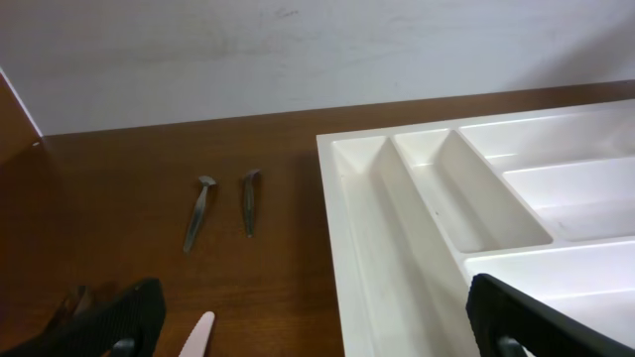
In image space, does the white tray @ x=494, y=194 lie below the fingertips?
No.
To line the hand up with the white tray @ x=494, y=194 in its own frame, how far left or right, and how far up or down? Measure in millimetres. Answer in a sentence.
The gripper should go 176 mm to the right and 83 mm down.
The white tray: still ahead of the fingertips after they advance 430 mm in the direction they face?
no
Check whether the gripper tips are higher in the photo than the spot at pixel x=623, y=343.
Yes.
